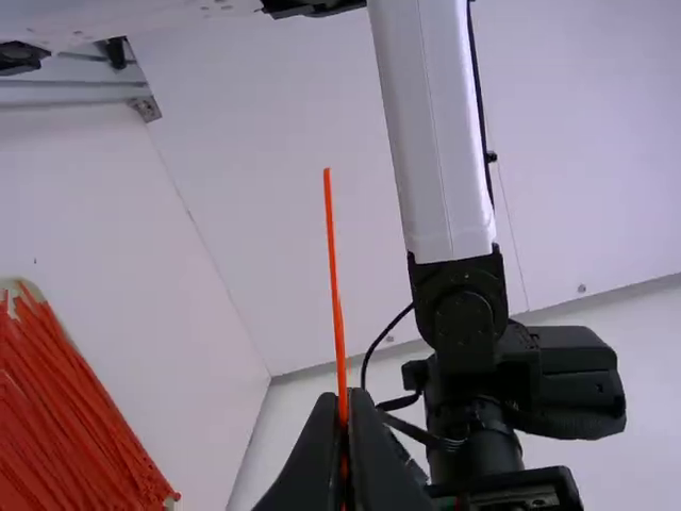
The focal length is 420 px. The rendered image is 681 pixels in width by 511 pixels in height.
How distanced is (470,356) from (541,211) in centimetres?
63.0

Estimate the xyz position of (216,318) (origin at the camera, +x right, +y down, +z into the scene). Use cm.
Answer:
(-25.1, 11.7, 83.5)

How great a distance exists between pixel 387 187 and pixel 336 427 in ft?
2.47

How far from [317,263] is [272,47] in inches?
16.20

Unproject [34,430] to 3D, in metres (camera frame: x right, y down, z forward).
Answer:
(-0.309, 0.171, 0.415)

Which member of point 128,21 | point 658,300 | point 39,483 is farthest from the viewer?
point 658,300

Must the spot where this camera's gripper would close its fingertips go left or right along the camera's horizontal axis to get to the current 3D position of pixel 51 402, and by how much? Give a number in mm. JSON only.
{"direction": "left", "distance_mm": 312}

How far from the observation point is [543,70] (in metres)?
0.70

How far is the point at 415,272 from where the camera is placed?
0.26 m

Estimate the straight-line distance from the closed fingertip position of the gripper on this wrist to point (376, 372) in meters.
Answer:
0.86

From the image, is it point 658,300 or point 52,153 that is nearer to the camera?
point 52,153

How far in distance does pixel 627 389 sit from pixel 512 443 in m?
0.57

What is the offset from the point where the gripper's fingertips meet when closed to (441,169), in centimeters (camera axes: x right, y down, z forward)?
(5.7, -8.8, 14.9)

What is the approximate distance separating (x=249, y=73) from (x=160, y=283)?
39.7cm

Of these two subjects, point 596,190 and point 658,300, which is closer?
point 596,190

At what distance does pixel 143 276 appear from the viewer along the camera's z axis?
656mm

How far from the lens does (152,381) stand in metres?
0.61

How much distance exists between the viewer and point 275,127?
77.1cm

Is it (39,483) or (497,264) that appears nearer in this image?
(497,264)

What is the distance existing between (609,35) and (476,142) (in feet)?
2.09

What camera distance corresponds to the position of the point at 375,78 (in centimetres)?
72.7

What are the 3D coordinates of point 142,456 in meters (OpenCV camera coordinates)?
(-0.259, 0.254, 0.536)

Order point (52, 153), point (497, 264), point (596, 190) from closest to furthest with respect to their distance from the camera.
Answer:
point (497, 264) < point (52, 153) < point (596, 190)

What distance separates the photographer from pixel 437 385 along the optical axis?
28.8 cm

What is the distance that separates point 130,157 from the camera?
2.322 feet

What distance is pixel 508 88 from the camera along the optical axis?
713mm

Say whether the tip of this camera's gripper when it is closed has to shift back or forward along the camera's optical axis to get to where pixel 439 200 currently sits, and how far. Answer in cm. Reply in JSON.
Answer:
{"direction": "forward", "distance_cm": 15.3}
